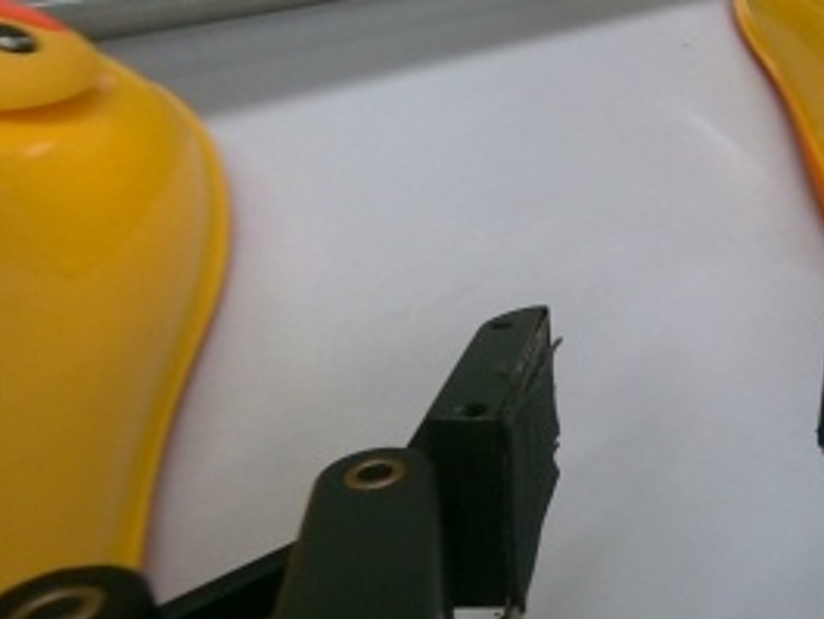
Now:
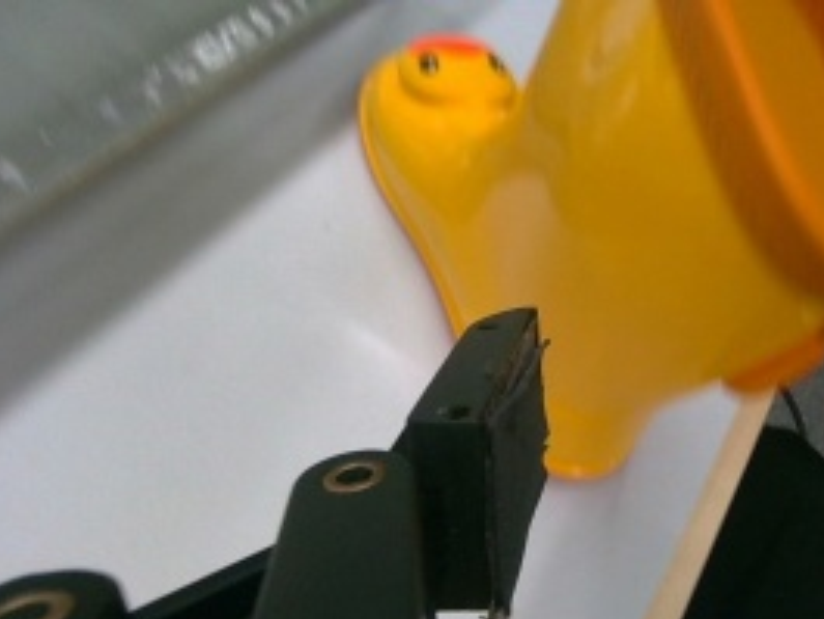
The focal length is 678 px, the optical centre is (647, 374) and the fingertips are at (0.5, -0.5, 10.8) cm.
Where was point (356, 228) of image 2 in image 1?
[711, 48]
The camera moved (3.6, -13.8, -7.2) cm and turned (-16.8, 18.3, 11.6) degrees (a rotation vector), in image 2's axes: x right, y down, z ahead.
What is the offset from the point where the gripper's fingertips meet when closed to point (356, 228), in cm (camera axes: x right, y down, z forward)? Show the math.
In image 1: (711, 48)
Lens distortion: small
Corrected for the turn = (711, 48) rotated by (16.8, -18.3, -11.6) degrees = (370, -253)
Disparity in y = -253 - 228 = -481 px
Pixels from centre = -253 - 374 = -627 px
Depth = (focal length * move down - pixels from centre * move ahead) / disparity = (678 * (-13.8) - (-627) * (-7.2)) / (-481) = (-9356.4 - 4514.4) / (-481) = -13870.8 / (-481) = 28.8 cm
Right of the camera = (x - centre x) * depth / focal length = (356 - 647) * 28.8 / 678 = -12.4 cm
Down from the camera = (y - centre y) * depth / focal length = (228 - 374) * 28.8 / 678 = -6.2 cm
Offset = (right, down, depth) - fingertips = (-12.4, -6.2, 28.8) - (0.5, -0.5, 10.8) = (-12.9, -5.7, 18.0) cm
Between the fingers? no
